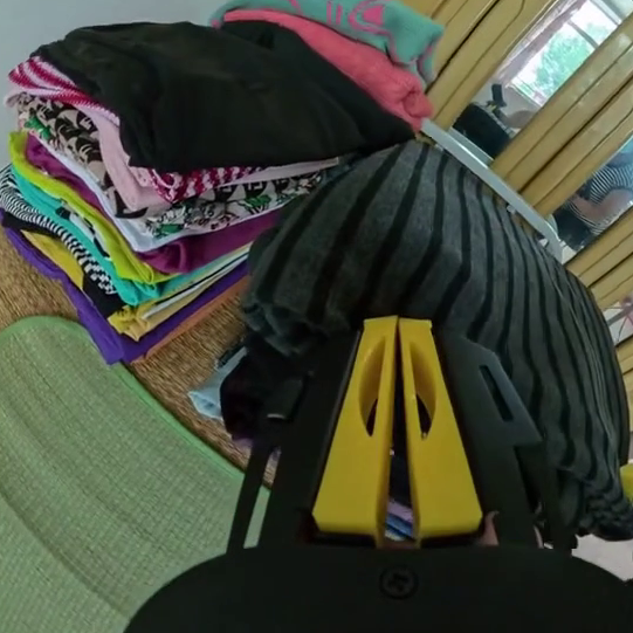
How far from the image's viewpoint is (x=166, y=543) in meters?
0.264

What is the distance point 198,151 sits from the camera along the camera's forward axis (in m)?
0.214

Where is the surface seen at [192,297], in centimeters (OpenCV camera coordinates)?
(-14.4, -2.2, 37.6)

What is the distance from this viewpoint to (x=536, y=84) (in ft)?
1.773

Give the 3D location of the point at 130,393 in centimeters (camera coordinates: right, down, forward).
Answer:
(-20.9, 8.0, 33.7)

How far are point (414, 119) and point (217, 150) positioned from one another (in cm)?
44.1

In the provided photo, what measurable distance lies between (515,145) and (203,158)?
0.773m

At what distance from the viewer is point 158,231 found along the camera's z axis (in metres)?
0.249

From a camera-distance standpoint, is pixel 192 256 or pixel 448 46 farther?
pixel 448 46

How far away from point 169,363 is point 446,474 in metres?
0.372

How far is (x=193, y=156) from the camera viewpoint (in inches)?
8.32

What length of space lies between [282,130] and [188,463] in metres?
0.339

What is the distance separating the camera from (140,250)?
253 mm

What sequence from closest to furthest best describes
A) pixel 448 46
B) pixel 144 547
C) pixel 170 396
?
1. pixel 144 547
2. pixel 170 396
3. pixel 448 46

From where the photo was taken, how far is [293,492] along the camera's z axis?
0.068 meters

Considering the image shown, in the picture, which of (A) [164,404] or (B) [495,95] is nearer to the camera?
(A) [164,404]

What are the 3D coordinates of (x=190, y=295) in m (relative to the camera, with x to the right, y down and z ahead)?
(-0.145, -0.024, 0.370)

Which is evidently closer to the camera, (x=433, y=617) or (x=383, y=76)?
(x=433, y=617)

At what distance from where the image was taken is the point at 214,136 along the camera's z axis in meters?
0.223

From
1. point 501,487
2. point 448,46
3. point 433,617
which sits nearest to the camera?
point 433,617

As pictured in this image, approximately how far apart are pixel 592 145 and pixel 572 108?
0.105m

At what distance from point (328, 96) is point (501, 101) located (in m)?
0.553

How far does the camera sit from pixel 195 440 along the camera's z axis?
33.8 cm
